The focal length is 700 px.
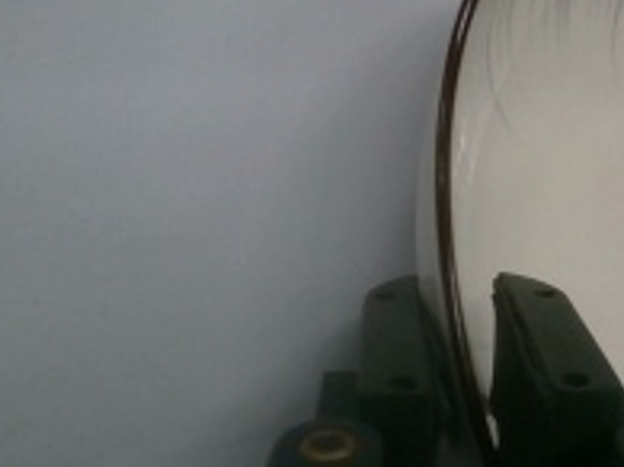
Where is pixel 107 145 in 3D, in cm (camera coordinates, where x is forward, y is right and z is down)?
(10.2, -2.8, -1.2)

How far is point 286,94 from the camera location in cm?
12.0

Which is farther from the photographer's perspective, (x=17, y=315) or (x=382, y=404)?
(x=17, y=315)

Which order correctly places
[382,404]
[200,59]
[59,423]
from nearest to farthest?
[382,404] → [59,423] → [200,59]

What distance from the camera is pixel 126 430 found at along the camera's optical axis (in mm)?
90

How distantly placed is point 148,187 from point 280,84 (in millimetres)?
31

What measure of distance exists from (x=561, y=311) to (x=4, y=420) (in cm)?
6.7

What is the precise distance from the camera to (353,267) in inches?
4.48

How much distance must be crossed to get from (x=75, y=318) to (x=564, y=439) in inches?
2.44

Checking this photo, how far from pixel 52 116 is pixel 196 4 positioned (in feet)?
0.104

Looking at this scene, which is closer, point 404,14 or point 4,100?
point 4,100

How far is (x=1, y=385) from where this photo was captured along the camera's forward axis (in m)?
0.086

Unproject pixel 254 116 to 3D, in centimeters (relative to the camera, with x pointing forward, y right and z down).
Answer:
(11.5, -0.9, -1.9)

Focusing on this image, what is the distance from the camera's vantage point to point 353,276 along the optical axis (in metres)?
0.113

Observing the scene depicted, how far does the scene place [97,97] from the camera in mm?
104

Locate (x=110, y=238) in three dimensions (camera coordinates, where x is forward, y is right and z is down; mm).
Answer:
(98, -27, 1)

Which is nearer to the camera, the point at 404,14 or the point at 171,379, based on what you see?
the point at 171,379

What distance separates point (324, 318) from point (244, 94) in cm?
3.8

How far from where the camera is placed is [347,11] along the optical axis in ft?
0.436

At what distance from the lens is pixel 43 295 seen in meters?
0.091

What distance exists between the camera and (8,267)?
91 mm

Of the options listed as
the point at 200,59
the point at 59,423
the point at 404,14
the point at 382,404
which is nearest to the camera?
the point at 382,404
